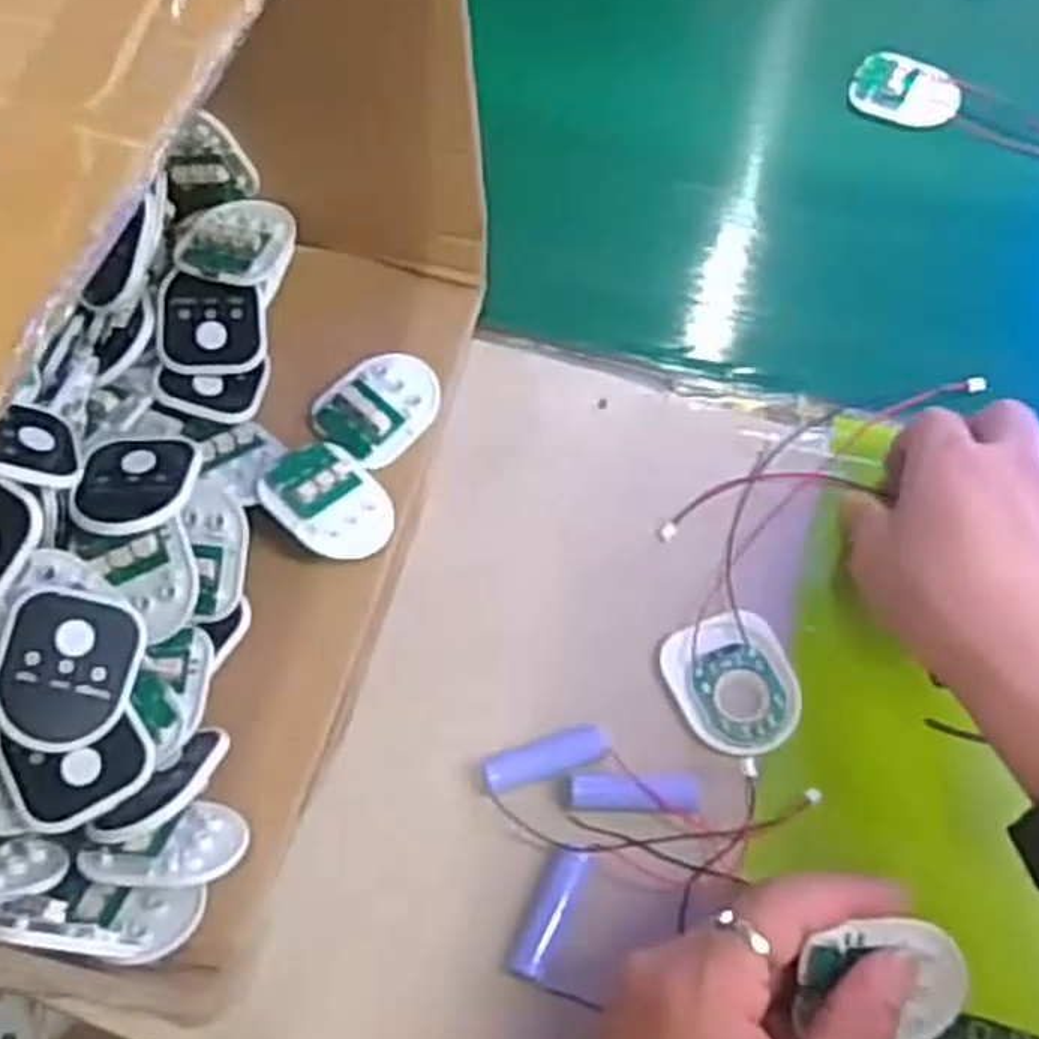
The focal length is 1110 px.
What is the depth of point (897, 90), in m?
0.63
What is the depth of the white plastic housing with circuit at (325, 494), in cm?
47.7
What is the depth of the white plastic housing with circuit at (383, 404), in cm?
51.1
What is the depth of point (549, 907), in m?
0.40
